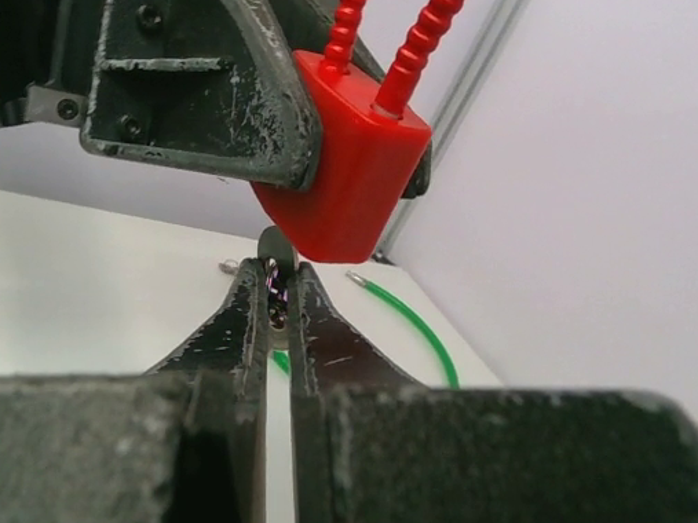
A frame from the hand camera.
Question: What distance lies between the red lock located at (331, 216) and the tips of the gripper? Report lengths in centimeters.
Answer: roughly 4.7 cm

